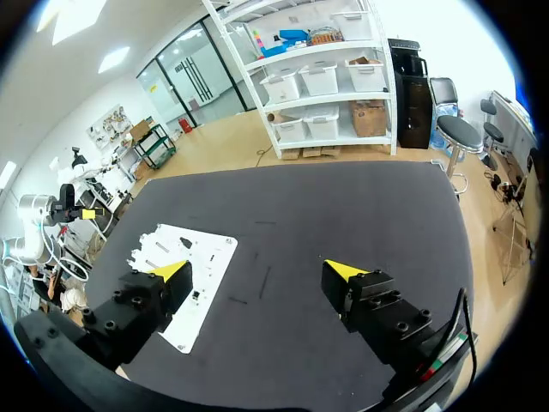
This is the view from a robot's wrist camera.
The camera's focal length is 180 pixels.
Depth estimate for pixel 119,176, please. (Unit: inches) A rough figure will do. 112 inches
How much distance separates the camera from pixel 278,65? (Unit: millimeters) 1324 millimeters
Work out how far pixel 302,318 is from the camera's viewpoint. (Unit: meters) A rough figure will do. 0.22 meters
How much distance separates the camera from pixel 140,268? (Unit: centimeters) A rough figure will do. 41 centimeters
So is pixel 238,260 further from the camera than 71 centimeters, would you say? no
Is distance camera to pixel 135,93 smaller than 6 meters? yes
